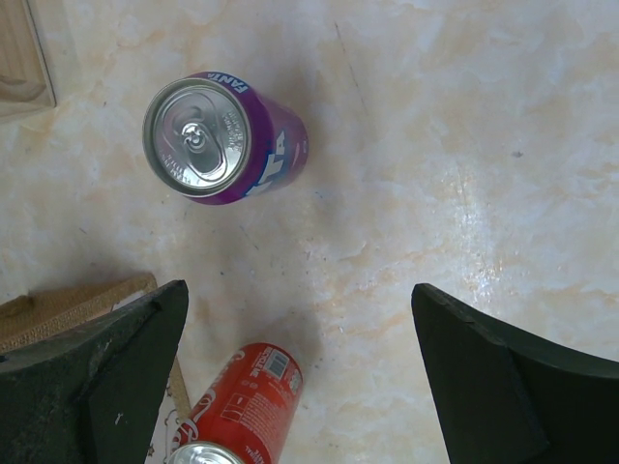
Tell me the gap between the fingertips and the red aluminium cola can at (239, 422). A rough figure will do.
Something like 12cm.
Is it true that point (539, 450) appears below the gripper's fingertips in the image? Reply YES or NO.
YES.
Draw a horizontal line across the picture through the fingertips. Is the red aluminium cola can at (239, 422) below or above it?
In the picture, the red aluminium cola can at (239, 422) is below the fingertips.
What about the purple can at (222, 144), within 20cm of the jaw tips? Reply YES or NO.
YES
